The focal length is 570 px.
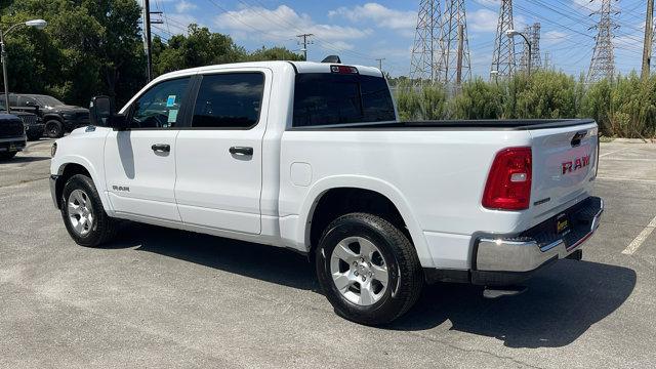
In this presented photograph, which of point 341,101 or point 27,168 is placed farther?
point 27,168

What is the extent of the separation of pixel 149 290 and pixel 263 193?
142cm

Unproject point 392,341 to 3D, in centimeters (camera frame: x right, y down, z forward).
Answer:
(44, 108, 392)

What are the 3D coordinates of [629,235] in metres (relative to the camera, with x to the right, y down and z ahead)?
(3.52, 0.59, 6.67)

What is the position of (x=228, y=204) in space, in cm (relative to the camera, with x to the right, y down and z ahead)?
(-84, 17, 482)

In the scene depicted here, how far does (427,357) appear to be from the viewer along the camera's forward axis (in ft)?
12.1

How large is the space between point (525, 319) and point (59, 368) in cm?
323

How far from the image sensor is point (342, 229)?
13.6ft

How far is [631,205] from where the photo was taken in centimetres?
840

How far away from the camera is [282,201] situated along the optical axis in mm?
4480

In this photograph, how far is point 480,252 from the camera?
3539 millimetres

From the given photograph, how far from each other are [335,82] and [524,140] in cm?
211

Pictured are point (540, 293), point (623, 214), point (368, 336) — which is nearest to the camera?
point (368, 336)

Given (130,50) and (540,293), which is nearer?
(540,293)

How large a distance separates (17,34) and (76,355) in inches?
1418

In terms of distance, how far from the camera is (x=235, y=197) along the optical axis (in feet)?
15.6

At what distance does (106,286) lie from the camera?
5.09 metres

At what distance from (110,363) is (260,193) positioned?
1656mm

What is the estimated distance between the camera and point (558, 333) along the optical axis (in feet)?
13.1

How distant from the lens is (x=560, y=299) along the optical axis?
15.2 ft

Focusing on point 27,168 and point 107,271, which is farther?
point 27,168

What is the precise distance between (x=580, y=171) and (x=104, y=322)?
146 inches

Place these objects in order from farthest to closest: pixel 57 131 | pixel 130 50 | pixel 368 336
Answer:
pixel 130 50 → pixel 57 131 → pixel 368 336
